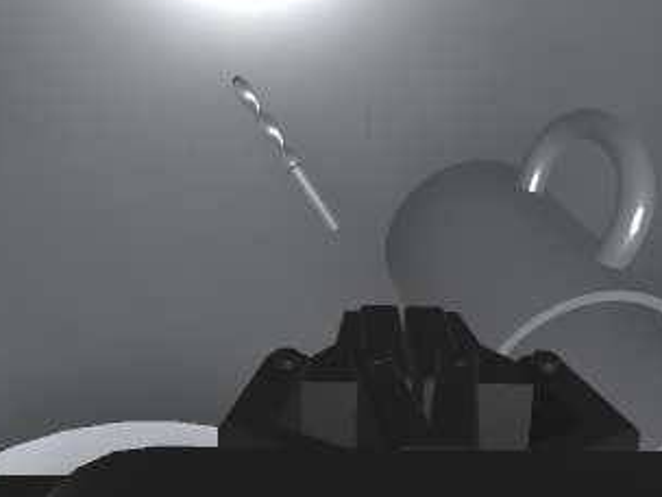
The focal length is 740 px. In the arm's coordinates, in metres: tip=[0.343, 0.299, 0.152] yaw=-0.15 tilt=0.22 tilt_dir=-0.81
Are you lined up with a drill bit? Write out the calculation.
Drill bit: pixel (288, 158)
Spot straight below the gripper: (310, 149)
Offset right in the image ≈ -0.008 m
Offset up in the image ≈ -0.001 m
Image right, in the arm's axes = (cos(yaw), sin(yaw)) = (cos(-0.15), sin(-0.15)) = (0.989, -0.149)
Image up, in the arm's axes = (-sin(yaw), cos(yaw)) = (0.149, 0.989)
Move = offset right × image right + offset up × image up = -0.008 × (0.989, -0.149) + (-0.001) × (0.149, 0.989) = (-0.008, 0.000) m
Goal = tip + move = (0.343, 0.299) + (-0.008, 0.000) = (0.335, 0.299) m
Length of the move = √((-0.008)² + 0.000²) = 0.008 m
Lined up (within 0.02 m)? 0.008 < 0.02, so yes
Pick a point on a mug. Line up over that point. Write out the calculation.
Mug: pixel (549, 267)
Spot straight below the gripper: (310, 149)
Offset right in the image ≈ 0.057 m
Offset up in the image ≈ -0.010 m
Image right, in the arm's axes = (cos(yaw), sin(yaw)) = (cos(-0.15), sin(-0.15)) = (0.989, -0.149)
Image up, in the arm's axes = (-sin(yaw), cos(yaw)) = (0.149, 0.989)
Move = offset right × image right + offset up × image up = 0.057 × (0.989, -0.149) + (-0.010) × (0.149, 0.989) = (0.055, -0.018) m
Goal = tip + move = (0.343, 0.299) + (0.055, -0.018) = (0.398, 0.281) m
Length of the move = √(0.055² + (-0.018)²) = 0.058 m
Lined up before moving (within 0.02 m)? 0.058 ≥ 0.02, so no
